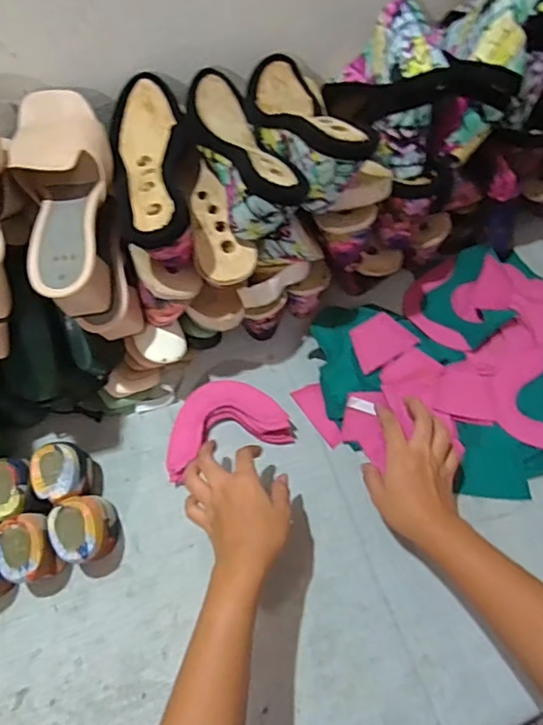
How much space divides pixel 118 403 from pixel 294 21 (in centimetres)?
48.7

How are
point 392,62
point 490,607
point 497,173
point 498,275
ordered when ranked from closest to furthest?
1. point 490,607
2. point 392,62
3. point 497,173
4. point 498,275

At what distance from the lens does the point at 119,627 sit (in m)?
0.54

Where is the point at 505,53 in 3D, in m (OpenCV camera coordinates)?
(0.215, -0.283, 0.493)

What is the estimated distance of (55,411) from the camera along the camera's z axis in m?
0.63

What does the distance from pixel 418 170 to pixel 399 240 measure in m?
0.08

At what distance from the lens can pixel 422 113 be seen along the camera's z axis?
54.3 centimetres

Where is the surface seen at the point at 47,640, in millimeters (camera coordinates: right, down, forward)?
(-217, 270, 534)

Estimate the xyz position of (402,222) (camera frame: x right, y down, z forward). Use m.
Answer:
(0.144, -0.154, 0.596)

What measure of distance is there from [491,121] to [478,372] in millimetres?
272

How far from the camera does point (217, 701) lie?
0.37 metres

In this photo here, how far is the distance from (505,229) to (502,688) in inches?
19.96

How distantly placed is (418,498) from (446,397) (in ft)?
0.52

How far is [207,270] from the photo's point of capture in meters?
0.52

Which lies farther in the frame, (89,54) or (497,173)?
(497,173)

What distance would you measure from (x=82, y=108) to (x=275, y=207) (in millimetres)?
231

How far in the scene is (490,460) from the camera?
0.60 metres

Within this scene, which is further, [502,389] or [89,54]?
[502,389]

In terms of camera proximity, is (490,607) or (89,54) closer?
(490,607)

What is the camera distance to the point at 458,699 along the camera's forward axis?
494mm

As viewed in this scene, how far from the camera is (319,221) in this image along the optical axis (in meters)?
0.56

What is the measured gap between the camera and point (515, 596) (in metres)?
0.41

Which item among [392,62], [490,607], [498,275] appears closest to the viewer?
[490,607]
